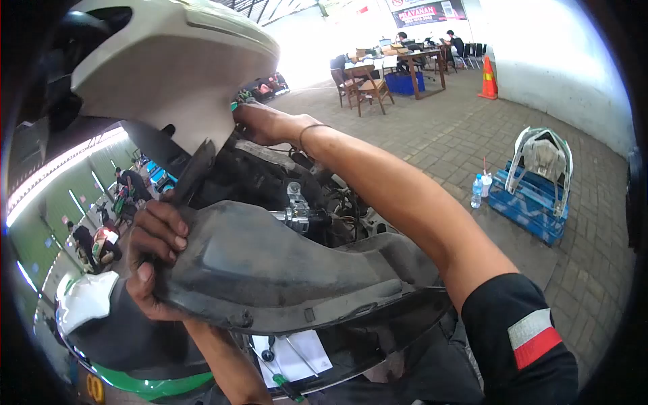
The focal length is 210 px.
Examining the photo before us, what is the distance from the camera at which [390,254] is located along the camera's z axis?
10.07 inches

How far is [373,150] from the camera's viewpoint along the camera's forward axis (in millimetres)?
233

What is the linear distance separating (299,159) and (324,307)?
246mm

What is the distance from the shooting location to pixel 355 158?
0.23 meters

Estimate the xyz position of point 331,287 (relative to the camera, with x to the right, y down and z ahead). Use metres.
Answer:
(0.006, 0.089, 0.199)

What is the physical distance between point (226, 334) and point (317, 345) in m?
0.34

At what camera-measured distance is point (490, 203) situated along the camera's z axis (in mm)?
967

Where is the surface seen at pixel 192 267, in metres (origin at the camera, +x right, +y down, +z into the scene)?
(-0.119, 0.060, 0.151)

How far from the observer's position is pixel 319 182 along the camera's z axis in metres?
0.34

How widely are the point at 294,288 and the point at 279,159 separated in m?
0.17

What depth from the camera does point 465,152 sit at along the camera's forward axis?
4.750 feet

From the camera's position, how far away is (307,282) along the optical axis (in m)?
0.19

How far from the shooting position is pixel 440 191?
190 millimetres

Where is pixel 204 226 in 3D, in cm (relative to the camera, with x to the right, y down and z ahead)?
(-11.6, 2.5, 17.5)

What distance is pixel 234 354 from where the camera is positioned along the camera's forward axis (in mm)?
215

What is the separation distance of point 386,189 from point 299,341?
0.50 metres
